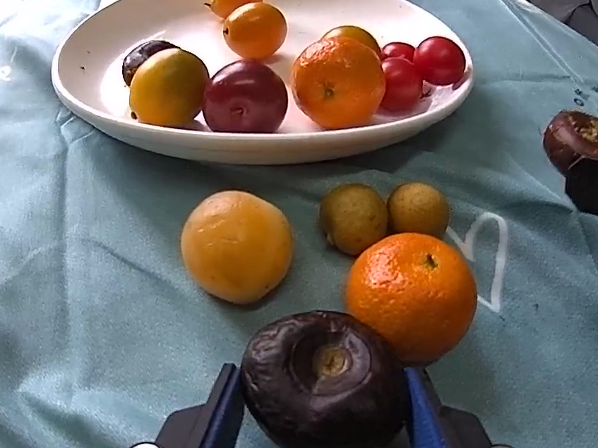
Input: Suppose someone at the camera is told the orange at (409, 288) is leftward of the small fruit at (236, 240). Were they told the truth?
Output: No.
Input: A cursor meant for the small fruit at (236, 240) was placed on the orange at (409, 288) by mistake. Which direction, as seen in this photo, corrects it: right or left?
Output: Left.
